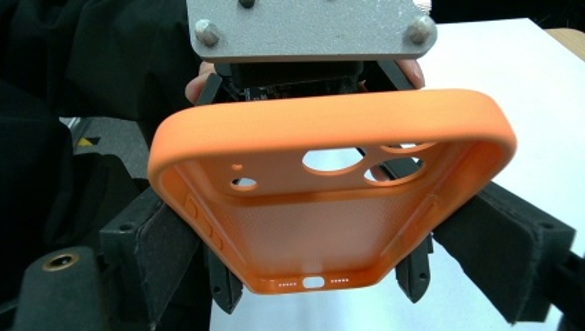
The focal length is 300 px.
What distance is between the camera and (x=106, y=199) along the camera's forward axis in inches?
11.94

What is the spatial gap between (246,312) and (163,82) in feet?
0.723

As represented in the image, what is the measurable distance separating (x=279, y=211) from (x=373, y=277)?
0.096m

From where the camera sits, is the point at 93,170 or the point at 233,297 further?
the point at 93,170

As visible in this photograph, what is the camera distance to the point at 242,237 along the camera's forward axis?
0.099m

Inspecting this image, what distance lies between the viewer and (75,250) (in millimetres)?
64

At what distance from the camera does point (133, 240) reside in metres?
0.063

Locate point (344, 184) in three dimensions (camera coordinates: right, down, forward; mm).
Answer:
(14, 5, 78)

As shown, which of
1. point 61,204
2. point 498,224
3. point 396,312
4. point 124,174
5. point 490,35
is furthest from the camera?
point 490,35

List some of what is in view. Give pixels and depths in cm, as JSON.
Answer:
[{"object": "phone case", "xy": [324, 200], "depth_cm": 8.2}]

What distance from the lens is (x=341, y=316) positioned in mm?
222

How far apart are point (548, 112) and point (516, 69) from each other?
0.309ft

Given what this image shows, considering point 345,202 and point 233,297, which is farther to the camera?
point 233,297

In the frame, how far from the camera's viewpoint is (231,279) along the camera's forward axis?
0.131 meters

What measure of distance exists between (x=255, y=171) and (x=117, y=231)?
1.26 inches

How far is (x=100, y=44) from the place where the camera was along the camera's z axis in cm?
28.7

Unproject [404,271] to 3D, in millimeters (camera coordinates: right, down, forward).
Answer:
(45, 42, 119)

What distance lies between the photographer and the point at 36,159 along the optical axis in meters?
0.288
